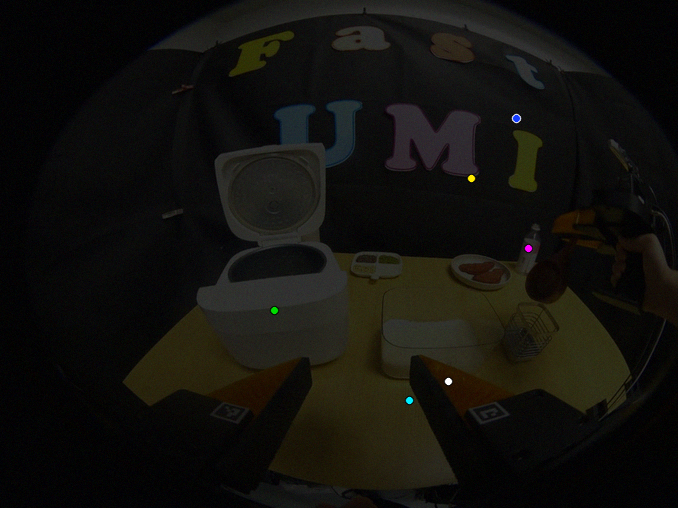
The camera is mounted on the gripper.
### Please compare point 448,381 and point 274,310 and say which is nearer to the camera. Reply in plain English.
Point 448,381, I think.

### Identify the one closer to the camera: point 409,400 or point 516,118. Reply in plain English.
Should be point 409,400.

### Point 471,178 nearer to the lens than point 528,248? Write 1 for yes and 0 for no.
0

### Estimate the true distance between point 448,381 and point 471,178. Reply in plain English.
80 cm

